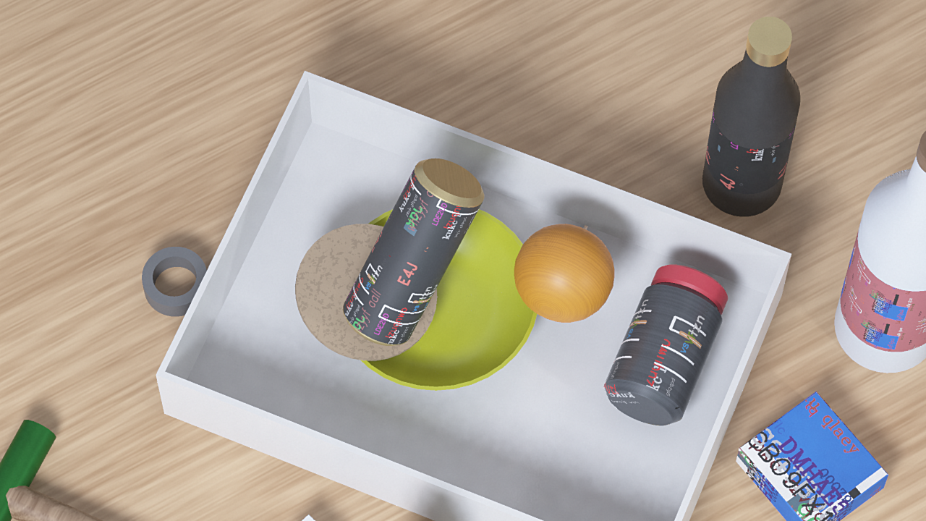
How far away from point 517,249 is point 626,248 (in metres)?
0.088

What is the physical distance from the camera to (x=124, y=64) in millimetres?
2490

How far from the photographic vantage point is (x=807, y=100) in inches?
97.63

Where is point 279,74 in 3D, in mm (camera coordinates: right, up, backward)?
(-139, 141, -2487)

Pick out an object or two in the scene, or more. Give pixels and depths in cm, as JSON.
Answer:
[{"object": "bottle", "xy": [753, 124], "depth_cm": 230.7}, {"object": "can", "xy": [413, 252], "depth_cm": 228.2}]

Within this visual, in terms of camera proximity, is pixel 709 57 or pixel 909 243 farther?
pixel 709 57

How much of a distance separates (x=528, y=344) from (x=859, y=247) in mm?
271

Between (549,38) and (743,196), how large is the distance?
0.207m

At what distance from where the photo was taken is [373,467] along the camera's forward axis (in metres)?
2.294

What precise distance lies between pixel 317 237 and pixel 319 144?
77 millimetres

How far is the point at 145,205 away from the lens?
8.012 feet

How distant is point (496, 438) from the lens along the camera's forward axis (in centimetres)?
236.5

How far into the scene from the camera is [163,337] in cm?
239.9

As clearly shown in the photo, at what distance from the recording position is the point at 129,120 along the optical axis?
8.106 feet

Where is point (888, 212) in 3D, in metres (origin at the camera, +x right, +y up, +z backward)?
(0.286, 0.032, -2.208)

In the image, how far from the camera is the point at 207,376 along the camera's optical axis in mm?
2384
